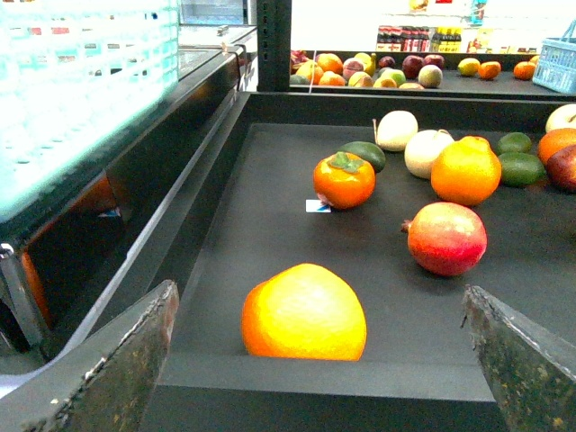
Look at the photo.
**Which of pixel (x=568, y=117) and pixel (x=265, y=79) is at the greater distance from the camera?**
Pixel (x=265, y=79).

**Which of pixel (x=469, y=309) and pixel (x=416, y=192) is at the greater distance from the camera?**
Pixel (x=416, y=192).

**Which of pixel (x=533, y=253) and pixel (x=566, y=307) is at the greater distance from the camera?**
Pixel (x=533, y=253).

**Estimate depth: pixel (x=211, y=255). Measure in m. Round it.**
About 0.45 m.

